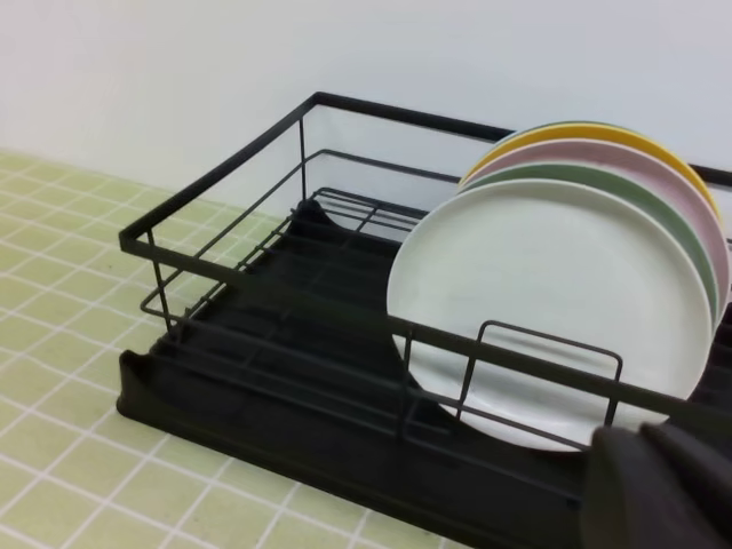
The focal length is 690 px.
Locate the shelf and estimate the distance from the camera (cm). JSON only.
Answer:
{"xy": [230, 389], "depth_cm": 48.4}

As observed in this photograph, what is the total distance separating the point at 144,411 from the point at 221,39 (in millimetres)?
366

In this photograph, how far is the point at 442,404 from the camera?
444mm

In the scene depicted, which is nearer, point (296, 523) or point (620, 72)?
point (296, 523)

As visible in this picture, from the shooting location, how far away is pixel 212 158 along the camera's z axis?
0.734 m

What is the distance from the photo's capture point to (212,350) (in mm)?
514

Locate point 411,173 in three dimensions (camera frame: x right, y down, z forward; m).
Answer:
(0.055, -0.116, 0.665)

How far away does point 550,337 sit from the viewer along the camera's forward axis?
43.1 cm

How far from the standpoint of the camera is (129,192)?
754mm

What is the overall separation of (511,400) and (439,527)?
0.339 feet

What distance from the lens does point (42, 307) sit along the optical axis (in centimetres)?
57.5

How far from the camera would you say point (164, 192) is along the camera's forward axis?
2.512 feet

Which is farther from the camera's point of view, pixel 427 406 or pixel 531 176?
pixel 427 406

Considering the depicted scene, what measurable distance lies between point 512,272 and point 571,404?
0.100 metres

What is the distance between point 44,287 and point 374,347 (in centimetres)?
29.3

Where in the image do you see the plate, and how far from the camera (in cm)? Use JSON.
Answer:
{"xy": [550, 299], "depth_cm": 43.0}

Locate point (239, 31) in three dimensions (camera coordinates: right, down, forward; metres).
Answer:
(-0.105, -0.242, 0.643)

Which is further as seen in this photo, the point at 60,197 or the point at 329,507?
the point at 60,197

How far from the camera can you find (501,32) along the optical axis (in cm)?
56.2
